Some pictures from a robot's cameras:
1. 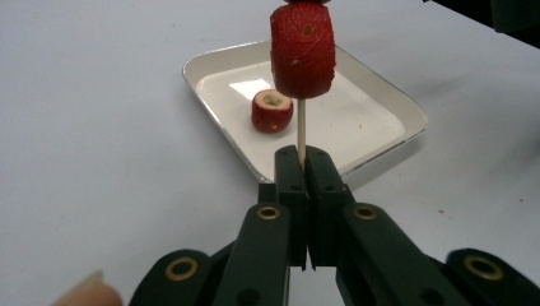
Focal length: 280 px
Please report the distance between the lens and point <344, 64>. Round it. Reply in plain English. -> Point <344, 64> sits about 0.26 m away.
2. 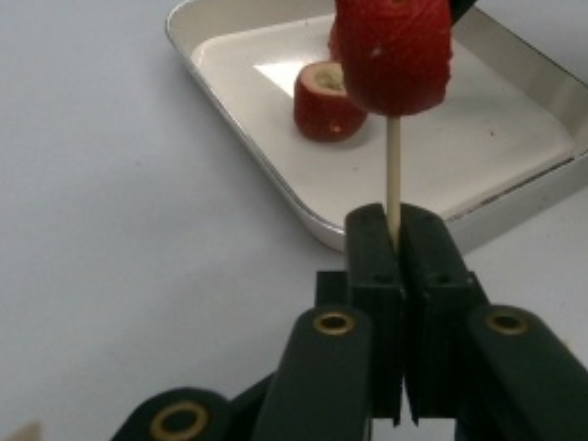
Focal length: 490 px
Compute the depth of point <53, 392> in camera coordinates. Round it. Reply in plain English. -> The depth is 0.12 m.
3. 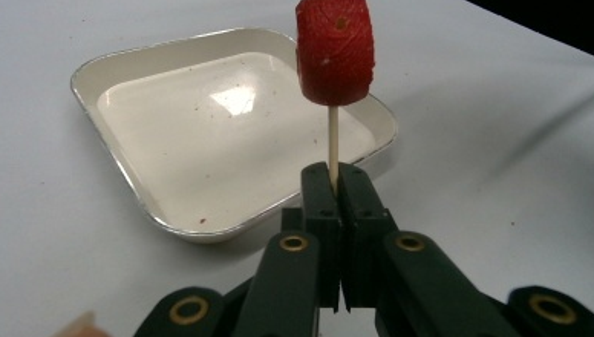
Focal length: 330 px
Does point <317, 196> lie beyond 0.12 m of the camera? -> No
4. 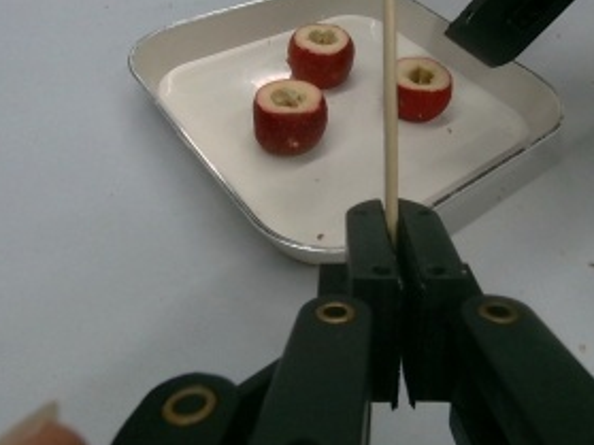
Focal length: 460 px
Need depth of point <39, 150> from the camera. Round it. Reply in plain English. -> It's 0.19 m away.
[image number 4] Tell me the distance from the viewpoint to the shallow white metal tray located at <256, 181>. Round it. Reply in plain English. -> Roughly 0.18 m from the viewpoint.
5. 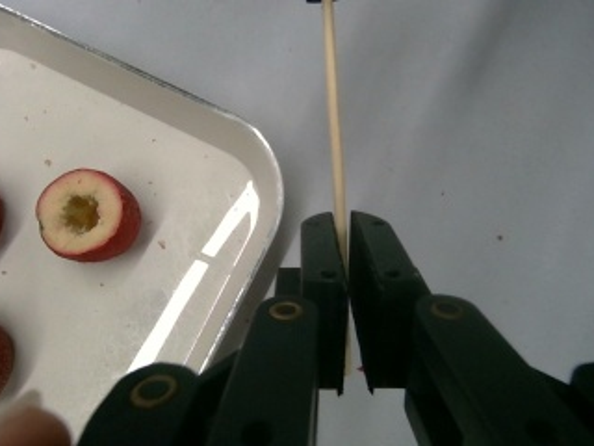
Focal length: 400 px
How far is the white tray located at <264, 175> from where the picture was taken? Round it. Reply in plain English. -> That's 0.14 m.
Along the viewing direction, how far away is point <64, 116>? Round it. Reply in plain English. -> Its depth is about 0.15 m.
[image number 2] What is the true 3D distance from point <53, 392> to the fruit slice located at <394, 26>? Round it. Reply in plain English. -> Best guess: 0.12 m.
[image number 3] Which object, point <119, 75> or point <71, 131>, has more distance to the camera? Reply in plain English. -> Probably point <119, 75>.
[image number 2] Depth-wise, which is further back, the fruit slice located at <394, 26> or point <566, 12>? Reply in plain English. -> Point <566, 12>, it's more distant.
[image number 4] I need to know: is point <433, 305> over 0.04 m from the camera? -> Yes
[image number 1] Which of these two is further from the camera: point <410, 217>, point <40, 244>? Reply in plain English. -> Looks like point <410, 217>.
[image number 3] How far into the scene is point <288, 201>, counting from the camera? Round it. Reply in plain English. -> It's roughly 0.15 m from the lens.
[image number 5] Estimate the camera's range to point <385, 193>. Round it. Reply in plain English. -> Roughly 0.15 m.
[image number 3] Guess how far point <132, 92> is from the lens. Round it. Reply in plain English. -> Its depth is about 0.21 m.
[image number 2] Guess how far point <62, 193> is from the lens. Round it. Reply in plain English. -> Maybe 0.16 m.
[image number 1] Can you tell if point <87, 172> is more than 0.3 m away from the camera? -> No
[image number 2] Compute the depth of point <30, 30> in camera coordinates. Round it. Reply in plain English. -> Maybe 0.22 m.
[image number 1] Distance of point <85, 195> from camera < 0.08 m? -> No
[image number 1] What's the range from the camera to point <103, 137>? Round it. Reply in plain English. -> The depth is 0.18 m.
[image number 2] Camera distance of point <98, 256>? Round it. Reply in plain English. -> Point <98, 256> sits about 0.15 m away.
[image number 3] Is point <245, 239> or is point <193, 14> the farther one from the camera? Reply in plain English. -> point <193, 14>
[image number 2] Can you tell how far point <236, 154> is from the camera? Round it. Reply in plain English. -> I'd say 0.18 m.
